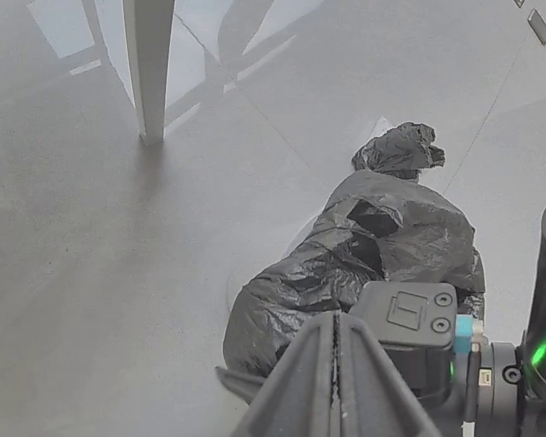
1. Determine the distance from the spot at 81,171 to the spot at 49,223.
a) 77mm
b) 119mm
a
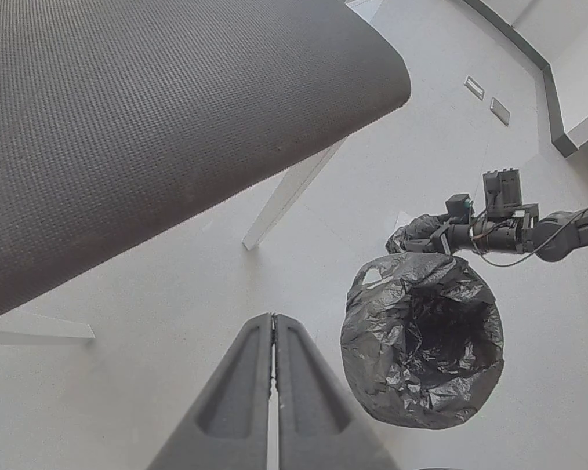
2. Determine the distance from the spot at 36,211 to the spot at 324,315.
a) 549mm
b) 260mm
a
